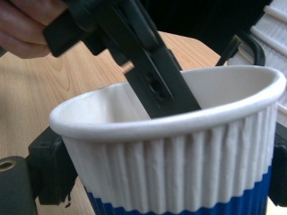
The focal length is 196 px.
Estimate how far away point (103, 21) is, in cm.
7.2
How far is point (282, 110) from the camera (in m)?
0.128
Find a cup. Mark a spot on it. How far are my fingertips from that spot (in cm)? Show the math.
Where the fingertips would meet: at (158, 118), depth ≈ 11.2 cm
Cup: at (168, 165), depth ≈ 4.8 cm
Forward = object depth - fingertip depth = 4.8 - 11.2 = -6.4 cm
Right of the fingertips ≈ -0.2 cm
Down from the fingertips ≈ 0.8 cm
Distance = √(forward² + right² + down²) = √((-6.4)² + (-0.2)² + 0.8²) = 6.5 cm
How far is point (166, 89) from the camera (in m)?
0.076
